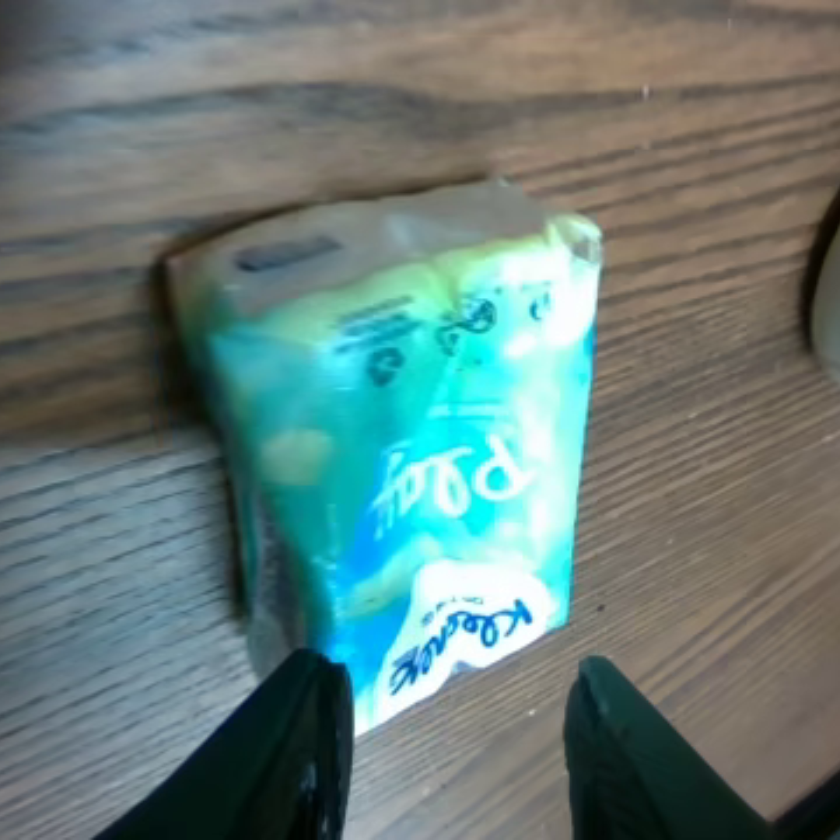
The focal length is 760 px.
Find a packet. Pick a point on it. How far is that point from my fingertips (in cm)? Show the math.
Where the fingertips would meet: pixel (442, 689), depth ≈ 9.5 cm
Packet: pixel (388, 316), depth ≈ 8.5 cm
Ahead = object depth - fingertip depth = 8.5 - 9.5 = -1.0 cm
Right of the fingertips ≈ -0.6 cm
Down from the fingertips ≈ -4.6 cm
Total distance = √(ahead² + right² + down²) = √((-1.0)² + (-0.6)² + (-4.6)²) = 4.7 cm
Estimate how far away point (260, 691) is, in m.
0.079
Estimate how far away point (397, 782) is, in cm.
17.8
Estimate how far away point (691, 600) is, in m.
0.214
